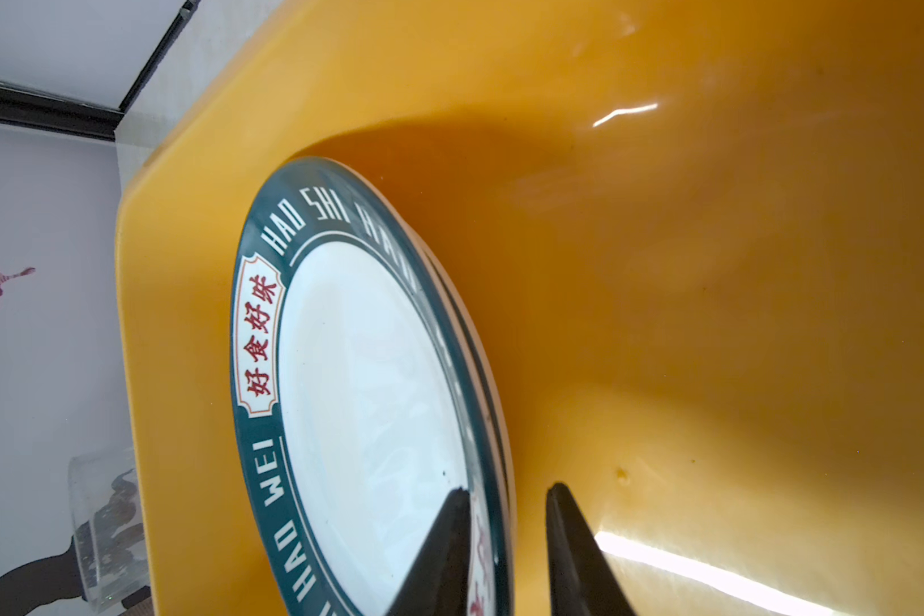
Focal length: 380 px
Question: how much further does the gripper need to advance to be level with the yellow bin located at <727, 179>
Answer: 3.5 cm

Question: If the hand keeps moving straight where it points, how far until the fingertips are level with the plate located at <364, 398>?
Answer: 5.9 cm

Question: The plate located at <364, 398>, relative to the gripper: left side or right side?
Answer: left

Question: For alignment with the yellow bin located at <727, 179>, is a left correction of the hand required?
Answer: nope

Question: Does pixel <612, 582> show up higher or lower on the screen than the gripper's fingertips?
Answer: lower

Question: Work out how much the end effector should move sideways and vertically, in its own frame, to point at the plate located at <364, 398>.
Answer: 5.6 cm left, then 2.0 cm down

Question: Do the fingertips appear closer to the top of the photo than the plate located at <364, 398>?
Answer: nope

